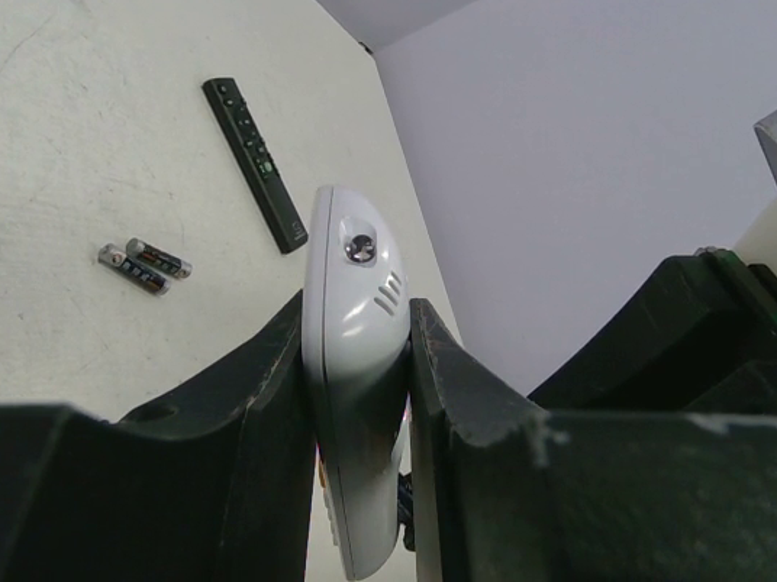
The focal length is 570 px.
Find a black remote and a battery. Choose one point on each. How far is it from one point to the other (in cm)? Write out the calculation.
Black remote: pixel (221, 90), depth ≈ 44.5 cm
Battery: pixel (112, 256), depth ≈ 29.6 cm
Offset in the image plane ≈ 12.7 cm
Depth offset = 44.5 - 29.6 = 14.9 cm
Straight-line distance = √(offset in the image plane² + depth offset²) = √(12.7² + 14.9²) = 19.6 cm
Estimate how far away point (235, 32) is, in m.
0.53
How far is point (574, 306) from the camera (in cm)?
82.3
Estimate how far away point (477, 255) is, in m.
0.89
